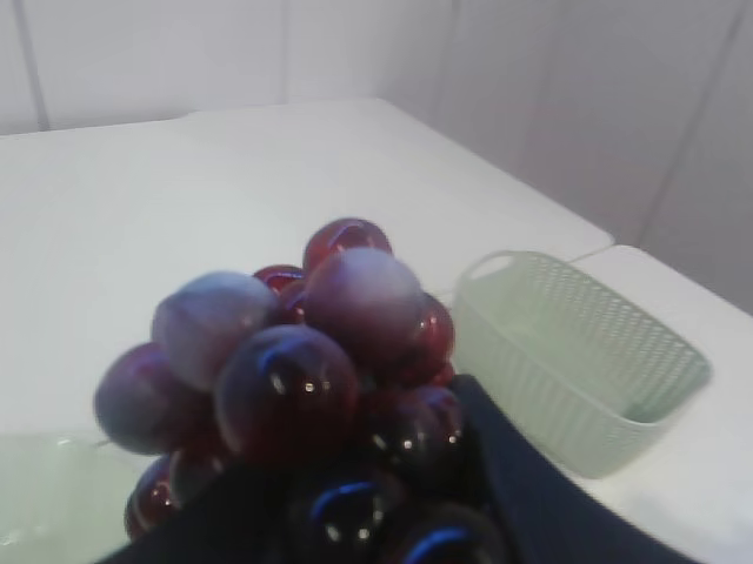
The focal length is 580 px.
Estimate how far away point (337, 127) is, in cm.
95.1
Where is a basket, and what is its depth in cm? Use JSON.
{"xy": [588, 366], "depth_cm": 56.9}
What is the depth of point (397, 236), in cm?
71.9
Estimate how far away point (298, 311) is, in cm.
10.2
